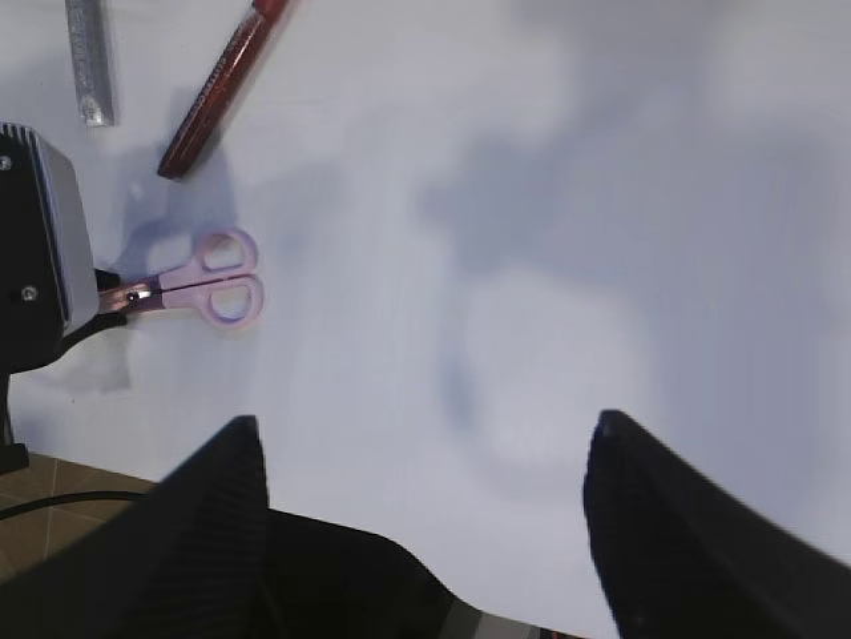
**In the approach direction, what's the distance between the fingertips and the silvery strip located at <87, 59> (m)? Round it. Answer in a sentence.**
The forward offset of the silvery strip located at <87, 59> from the gripper's fingertips along the approach axis is 0.28 m.

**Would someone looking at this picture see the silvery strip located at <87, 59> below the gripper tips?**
No.

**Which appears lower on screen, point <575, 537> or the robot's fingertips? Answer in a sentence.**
In the picture, point <575, 537> appears lower than the robot's fingertips.

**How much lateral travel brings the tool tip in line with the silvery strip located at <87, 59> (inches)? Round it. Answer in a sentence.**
To line the gripper up with the silvery strip located at <87, 59>, it needs to move 7 in left.

